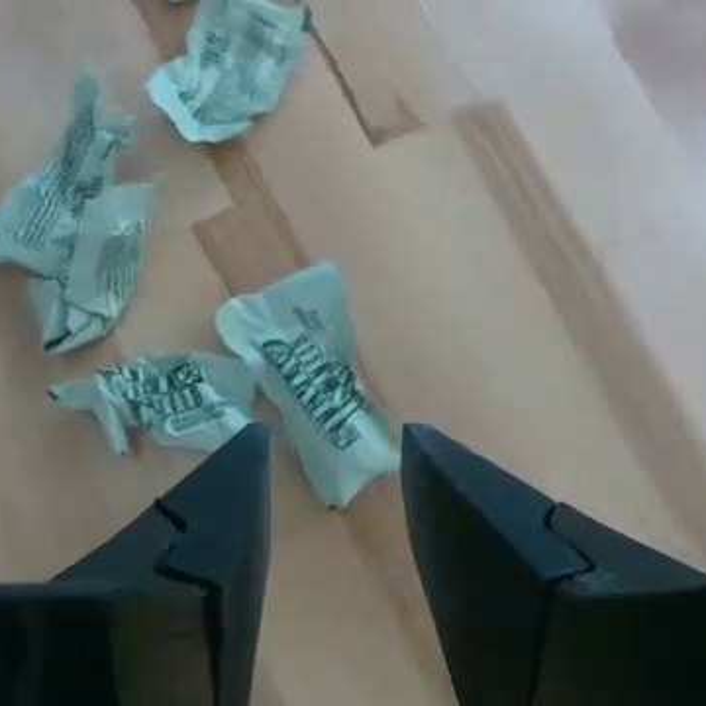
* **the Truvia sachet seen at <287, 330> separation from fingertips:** 6cm
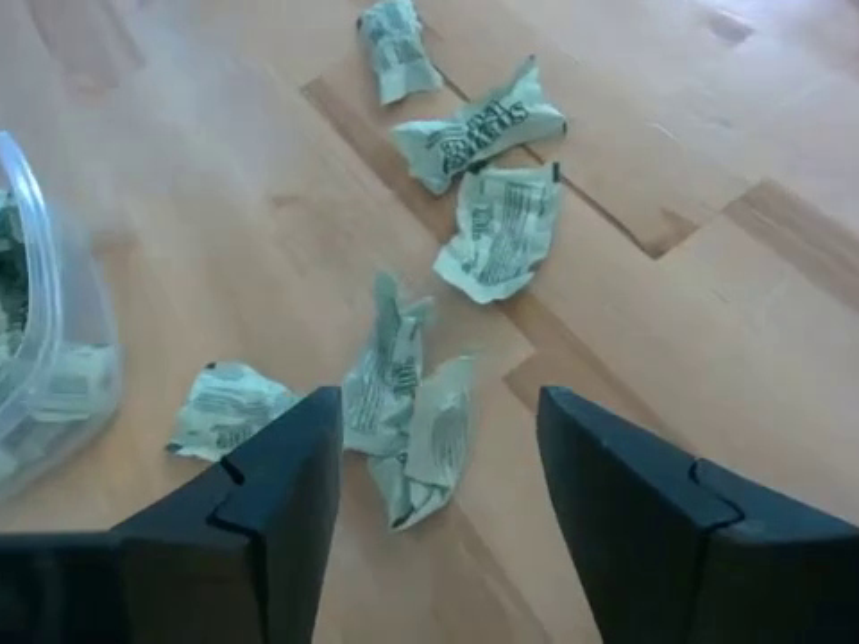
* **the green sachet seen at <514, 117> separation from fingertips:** 12cm
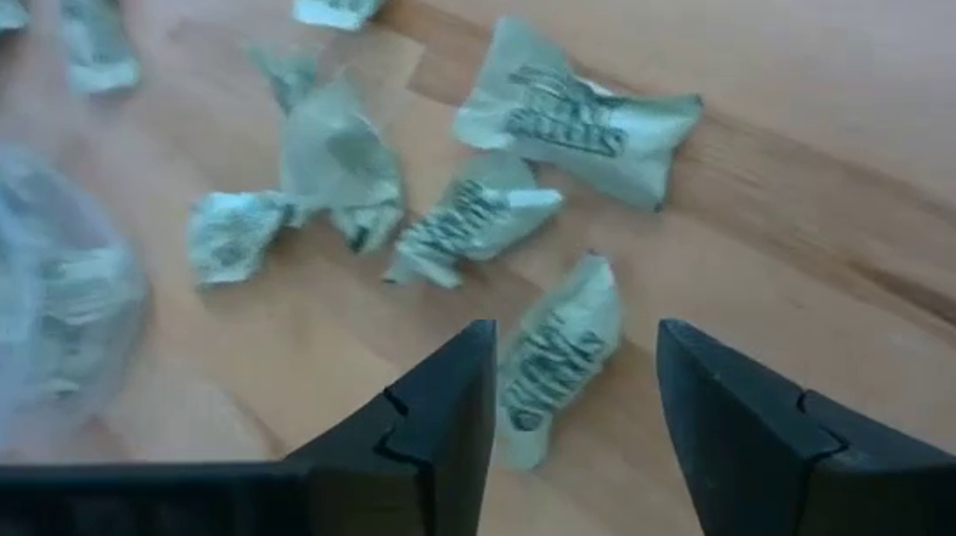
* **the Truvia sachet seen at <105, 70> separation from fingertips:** 22cm
